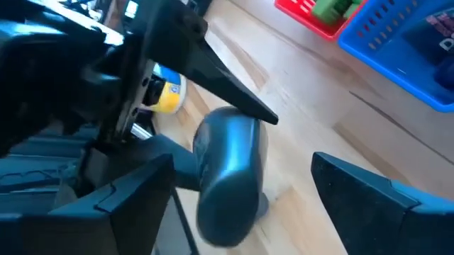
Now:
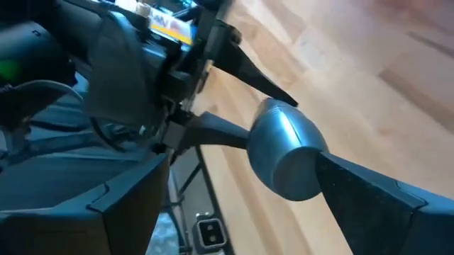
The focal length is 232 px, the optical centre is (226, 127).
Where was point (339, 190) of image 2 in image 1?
on the gripper
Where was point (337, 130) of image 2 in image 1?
[302, 175]
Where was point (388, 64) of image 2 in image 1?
[339, 118]
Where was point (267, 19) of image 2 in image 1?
[235, 66]
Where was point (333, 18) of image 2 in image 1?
[292, 73]
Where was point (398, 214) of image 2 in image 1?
on the gripper
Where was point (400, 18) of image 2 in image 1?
[345, 80]
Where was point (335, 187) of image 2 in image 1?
on the gripper
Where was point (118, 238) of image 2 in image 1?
on the gripper
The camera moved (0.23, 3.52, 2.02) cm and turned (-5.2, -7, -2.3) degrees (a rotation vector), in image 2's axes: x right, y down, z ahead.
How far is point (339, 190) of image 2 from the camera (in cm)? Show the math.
In image 1: it moves with the camera, so can't triangulate
Depth ≈ 8.9 cm
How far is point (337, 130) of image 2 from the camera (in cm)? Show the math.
In image 1: (302, 175)
Lens distortion: small
Corrected for the turn = (302, 175) rotated by (5.2, 7, 2.3) degrees = (332, 159)
Parallax in y = 159 − 130 = 29 px
Pixels from centre = 159 − 127 = 32 px
Depth = (focal length × move down − pixels from centre × move ahead) ÷ parallax = (232 × 3.52 − 32 × 2.02) ÷ 29 = (816.64 − 64.64) ÷ 29 = 752 ÷ 29 = 25.9 cm
